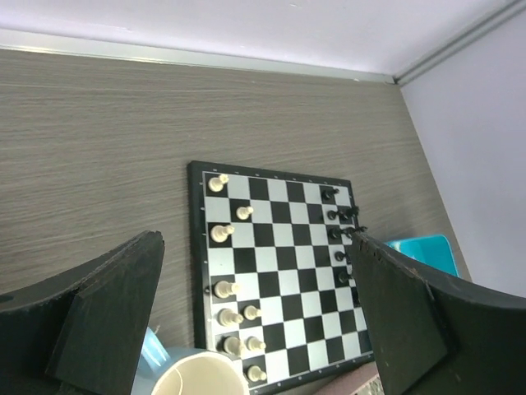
Input: Given the location of the white pawn located at column 219, row 232, what camera-frame translation (left/right, up/down, forward/back) would bring the board located at column 278, row 254 to it? Answer in inches.
Output: 2.8 inches to the left; 1.4 inches up; 2.0 inches back
Input: Tell me the move, in the camera's own directions (left/right, up/down, forward/back), that brings the off-white chessman located at column 216, row 183 to where the small pawn located at column 223, row 290 is. Answer in inches.
Output: 0.5 inches to the right; 4.8 inches down; 1.3 inches back
